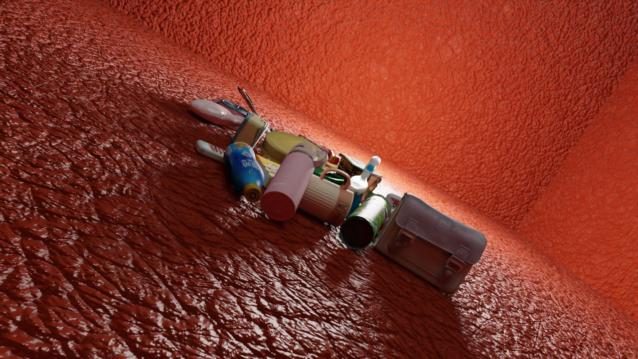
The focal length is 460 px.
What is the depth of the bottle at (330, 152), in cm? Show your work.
Edges: (302, 134), (337, 165)
Physical size ≈ 16.8 cm
Size in pixels = √((337 − 302)² + (165 − 134)²) = 47 px
Depth = focal length × physical size ÷ size in pixels = 460 × 16.8 ÷ 47 = 164.4 cm
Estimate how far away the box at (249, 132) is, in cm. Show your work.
Edges: (253, 113), (233, 143)
Physical size ≈ 9.6 cm
Size in pixels = √((253 − 233)² + (143 − 113)²) = 36 px
Depth = focal length × physical size ÷ size in pixels = 460 × 9.6 ÷ 36 = 122.7 cm
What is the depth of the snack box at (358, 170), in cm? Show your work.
Edges: (340, 153), (362, 200)
Physical size ≈ 15.2 cm
Size in pixels = √((362 − 340)² + (200 − 153)²) = 52 px
Depth = focal length × physical size ÷ size in pixels = 460 × 15.2 ÷ 52 = 134.5 cm
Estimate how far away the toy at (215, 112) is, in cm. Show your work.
Edges: (190, 103), (245, 117)
Physical size ≈ 16.0 cm
Size in pixels = √((245 − 190)² + (117 − 103)²) = 57 px
Depth = focal length × physical size ÷ size in pixels = 460 × 16.0 ÷ 57 = 129.1 cm
